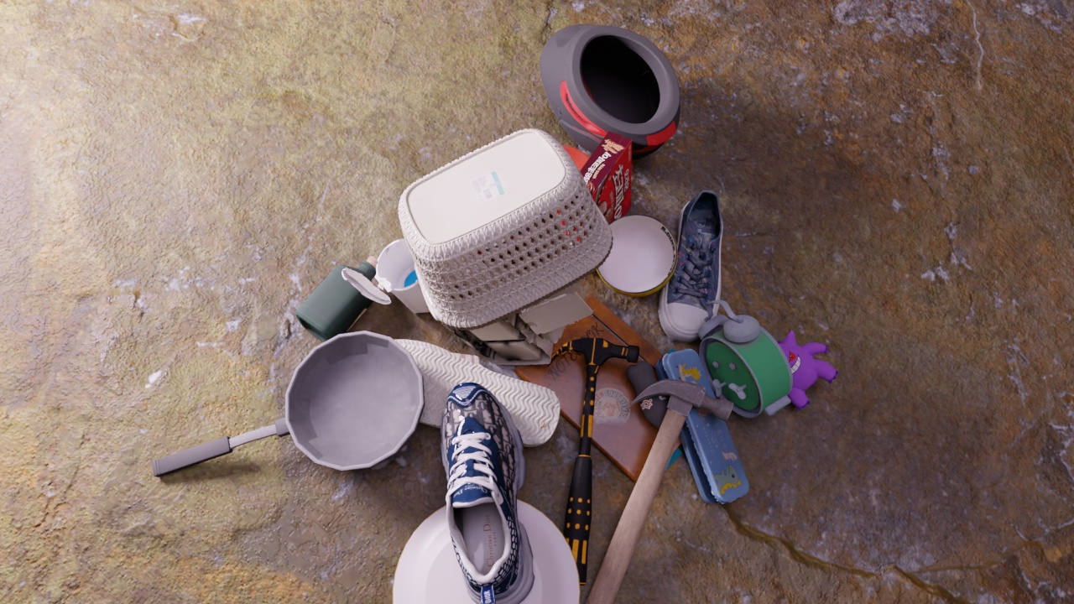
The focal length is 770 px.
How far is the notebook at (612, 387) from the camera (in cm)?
106.5
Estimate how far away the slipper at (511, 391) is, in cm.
101.9
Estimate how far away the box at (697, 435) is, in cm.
102.4
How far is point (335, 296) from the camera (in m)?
1.020
